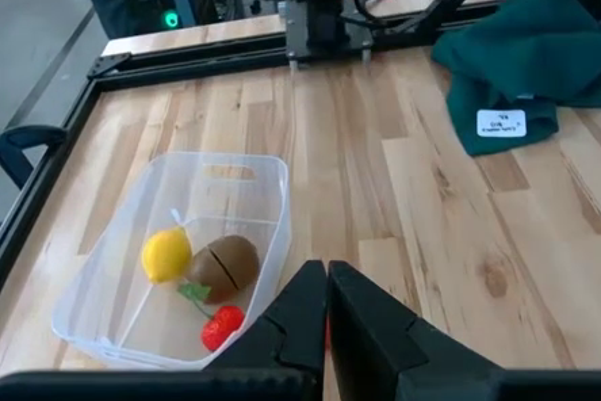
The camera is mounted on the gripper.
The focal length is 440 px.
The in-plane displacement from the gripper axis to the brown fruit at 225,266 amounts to 7.3 centimetres left and 13.1 centimetres down.
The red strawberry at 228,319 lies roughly 28.8 centimetres from the fingertips.
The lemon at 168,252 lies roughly 33.4 centimetres from the fingertips.
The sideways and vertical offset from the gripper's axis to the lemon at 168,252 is 13.0 centimetres left and 12.7 centimetres down.
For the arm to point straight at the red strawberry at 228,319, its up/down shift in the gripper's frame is 16.5 centimetres down.
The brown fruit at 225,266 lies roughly 30.1 centimetres from the fingertips.
